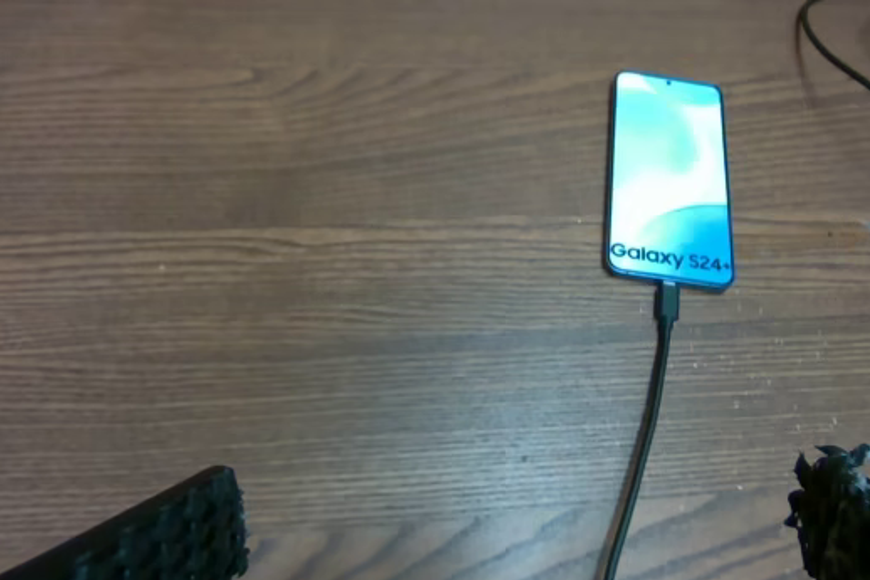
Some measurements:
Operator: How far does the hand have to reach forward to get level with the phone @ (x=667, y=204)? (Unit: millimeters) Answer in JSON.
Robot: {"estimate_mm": 252}
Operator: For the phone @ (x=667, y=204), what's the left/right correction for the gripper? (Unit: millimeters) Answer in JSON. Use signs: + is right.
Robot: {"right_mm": 97}
